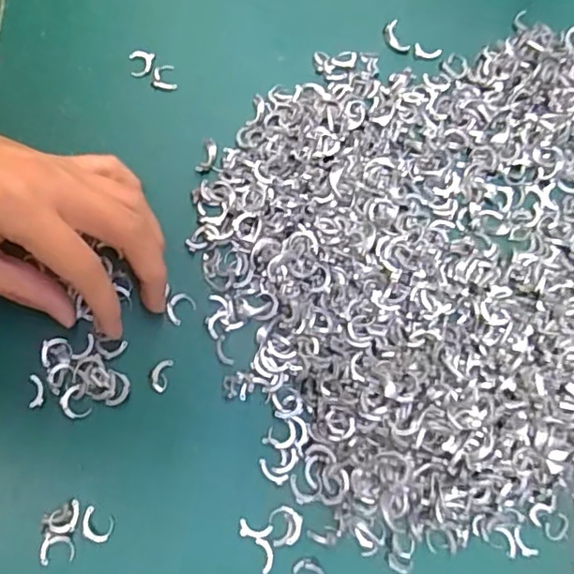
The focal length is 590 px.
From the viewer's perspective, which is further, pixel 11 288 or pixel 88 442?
pixel 88 442

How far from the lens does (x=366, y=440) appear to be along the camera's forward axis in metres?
0.281

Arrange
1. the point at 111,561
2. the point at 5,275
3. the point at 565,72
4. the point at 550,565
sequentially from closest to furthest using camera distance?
1. the point at 5,275
2. the point at 111,561
3. the point at 550,565
4. the point at 565,72

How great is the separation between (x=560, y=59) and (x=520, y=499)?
8.78 inches

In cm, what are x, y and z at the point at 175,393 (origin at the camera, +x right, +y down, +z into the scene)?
(-5.3, 4.8, 28.0)

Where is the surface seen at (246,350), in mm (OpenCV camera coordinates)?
(-21, 29, 288)

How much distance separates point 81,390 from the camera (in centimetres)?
27.2

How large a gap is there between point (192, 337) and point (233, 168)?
0.087 meters

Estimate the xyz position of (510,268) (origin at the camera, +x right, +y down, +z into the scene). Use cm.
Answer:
(10.6, -1.1, 30.9)

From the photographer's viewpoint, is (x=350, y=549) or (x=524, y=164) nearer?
(x=350, y=549)

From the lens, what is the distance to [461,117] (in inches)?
12.59

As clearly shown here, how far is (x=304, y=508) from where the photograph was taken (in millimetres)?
281

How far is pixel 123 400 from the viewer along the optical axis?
27.5cm

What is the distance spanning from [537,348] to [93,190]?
0.215 m

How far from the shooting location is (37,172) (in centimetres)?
22.8

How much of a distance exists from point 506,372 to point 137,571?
186 mm

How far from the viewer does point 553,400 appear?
0.292 metres

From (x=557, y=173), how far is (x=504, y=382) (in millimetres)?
112

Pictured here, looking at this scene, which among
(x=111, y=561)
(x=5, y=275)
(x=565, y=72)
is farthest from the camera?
(x=565, y=72)

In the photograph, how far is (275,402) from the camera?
0.937 ft

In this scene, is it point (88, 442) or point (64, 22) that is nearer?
point (88, 442)

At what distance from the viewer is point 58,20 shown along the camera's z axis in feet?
0.983

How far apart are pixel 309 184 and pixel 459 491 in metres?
0.153
